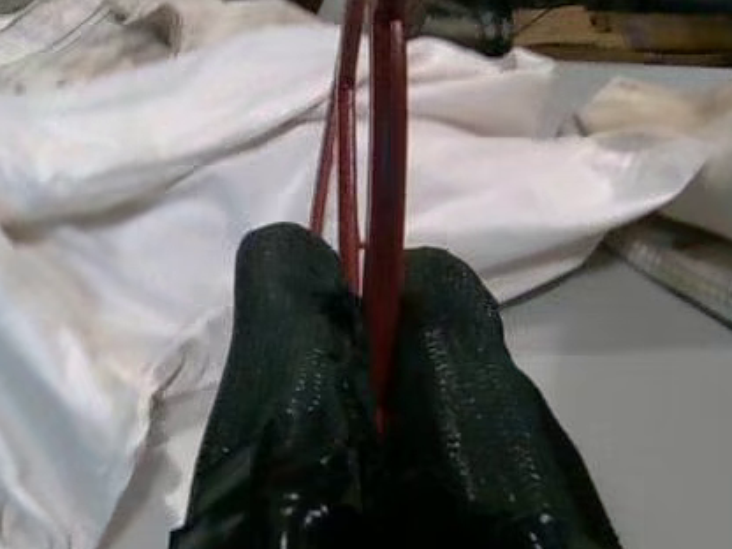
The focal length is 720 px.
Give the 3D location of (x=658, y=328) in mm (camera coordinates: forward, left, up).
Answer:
(328, -128, -23)

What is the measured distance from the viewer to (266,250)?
86 millimetres

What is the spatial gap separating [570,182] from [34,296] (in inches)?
9.27

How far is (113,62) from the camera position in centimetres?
40.7

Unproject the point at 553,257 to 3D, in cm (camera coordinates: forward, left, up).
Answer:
(33.1, -8.4, 0.8)

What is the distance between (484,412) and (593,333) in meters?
0.276

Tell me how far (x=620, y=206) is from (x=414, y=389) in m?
0.282

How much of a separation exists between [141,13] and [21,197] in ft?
0.711

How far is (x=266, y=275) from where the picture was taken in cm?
8.0

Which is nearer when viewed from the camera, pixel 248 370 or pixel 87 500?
pixel 248 370

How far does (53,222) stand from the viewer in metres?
0.261

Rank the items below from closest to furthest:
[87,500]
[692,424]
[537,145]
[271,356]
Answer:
[271,356], [87,500], [692,424], [537,145]

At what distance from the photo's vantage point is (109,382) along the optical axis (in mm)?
226

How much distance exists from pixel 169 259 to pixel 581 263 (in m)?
0.190

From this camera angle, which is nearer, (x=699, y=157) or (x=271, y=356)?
(x=271, y=356)

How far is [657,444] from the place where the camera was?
27.3 centimetres

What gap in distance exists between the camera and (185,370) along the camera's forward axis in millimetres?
266

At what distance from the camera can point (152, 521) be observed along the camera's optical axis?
22.8 centimetres

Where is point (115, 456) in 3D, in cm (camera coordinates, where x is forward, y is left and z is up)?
(21.7, 7.6, -5.5)

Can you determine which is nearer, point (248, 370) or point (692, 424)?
point (248, 370)

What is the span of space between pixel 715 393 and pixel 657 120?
21.2 centimetres

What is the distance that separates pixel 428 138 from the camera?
341 millimetres

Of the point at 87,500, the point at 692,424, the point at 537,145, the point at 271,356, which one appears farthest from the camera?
the point at 537,145
